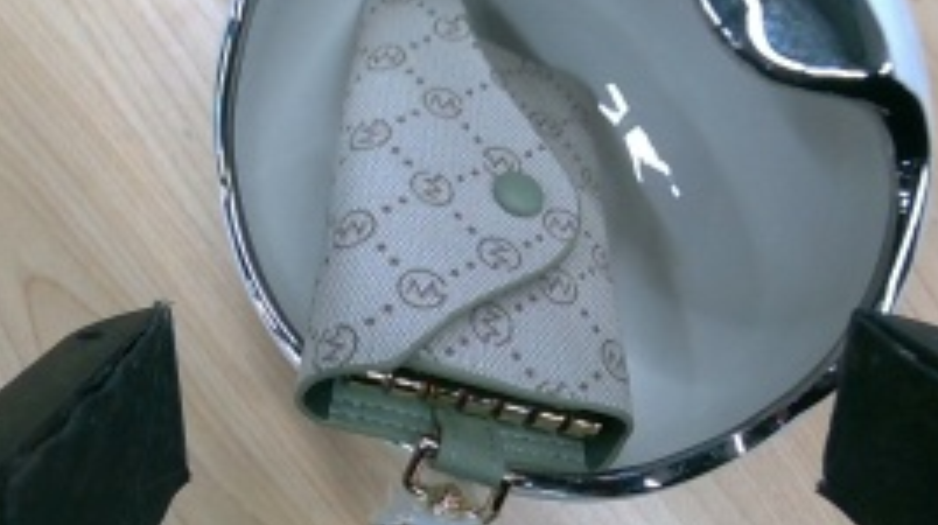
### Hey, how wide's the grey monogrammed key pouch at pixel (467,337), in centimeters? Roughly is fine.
Roughly 6 cm.

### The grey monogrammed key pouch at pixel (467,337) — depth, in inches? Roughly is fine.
Roughly 5 in.

